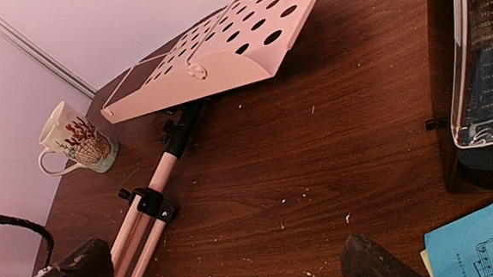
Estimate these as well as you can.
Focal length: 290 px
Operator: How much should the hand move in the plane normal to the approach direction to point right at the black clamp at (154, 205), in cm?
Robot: left 7.9, down 14.6
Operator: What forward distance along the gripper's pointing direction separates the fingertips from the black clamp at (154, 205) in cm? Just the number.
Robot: 17.7
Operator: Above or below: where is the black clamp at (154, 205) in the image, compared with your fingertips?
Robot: above
